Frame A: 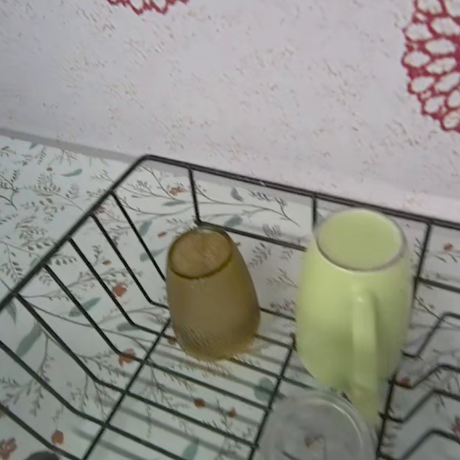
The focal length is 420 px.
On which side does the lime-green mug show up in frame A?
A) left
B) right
B)
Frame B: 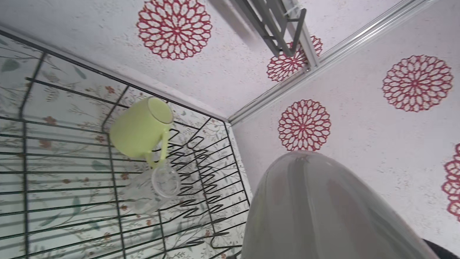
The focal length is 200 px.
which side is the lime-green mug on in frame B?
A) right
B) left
B)
